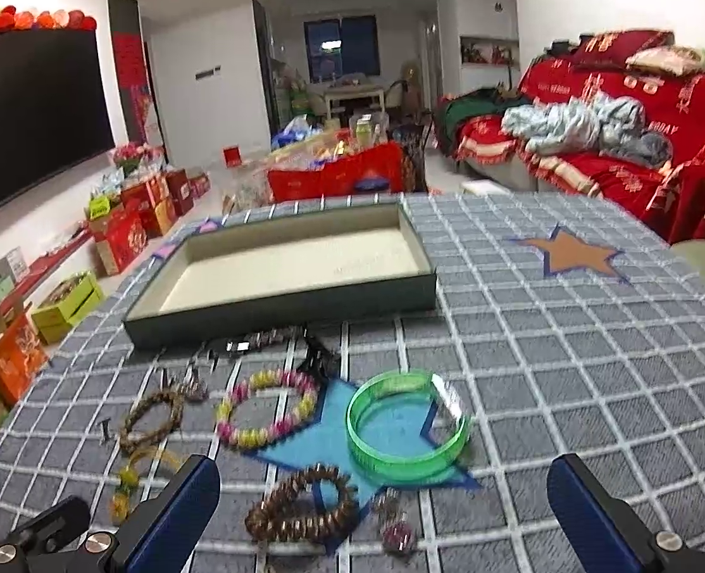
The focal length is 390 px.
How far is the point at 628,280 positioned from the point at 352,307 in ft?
0.96

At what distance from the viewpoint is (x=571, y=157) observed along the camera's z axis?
132.3 cm

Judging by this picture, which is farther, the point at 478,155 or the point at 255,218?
the point at 478,155

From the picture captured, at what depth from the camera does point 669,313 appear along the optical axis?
282 mm

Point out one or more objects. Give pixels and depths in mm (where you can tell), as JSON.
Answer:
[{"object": "green bangle", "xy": [407, 429]}, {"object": "orange star", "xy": [572, 254], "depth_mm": 398}, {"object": "pink-and-yellow bead bracelet", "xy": [265, 406]}, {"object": "brown woven bracelet", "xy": [152, 415]}, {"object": "red-covered sofa", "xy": [693, 116]}, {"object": "dark bead bracelet", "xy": [301, 511]}]

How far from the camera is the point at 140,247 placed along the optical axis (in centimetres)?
231.9

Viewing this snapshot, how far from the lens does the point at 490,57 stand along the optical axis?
4.05 m

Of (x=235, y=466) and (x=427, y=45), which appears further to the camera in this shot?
(x=427, y=45)

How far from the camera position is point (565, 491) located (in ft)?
0.27

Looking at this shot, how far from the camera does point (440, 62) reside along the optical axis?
4.69m

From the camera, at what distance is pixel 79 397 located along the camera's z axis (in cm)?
28.3

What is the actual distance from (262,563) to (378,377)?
0.13 meters

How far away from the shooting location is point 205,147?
14.709 ft

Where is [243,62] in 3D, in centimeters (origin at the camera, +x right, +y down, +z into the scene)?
(-137.5, -281.9, 414.8)

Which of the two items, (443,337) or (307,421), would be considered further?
(443,337)

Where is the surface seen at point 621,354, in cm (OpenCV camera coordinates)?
(20.9, 4.5, 24.8)

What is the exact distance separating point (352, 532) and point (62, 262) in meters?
2.24

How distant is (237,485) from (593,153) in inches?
65.25
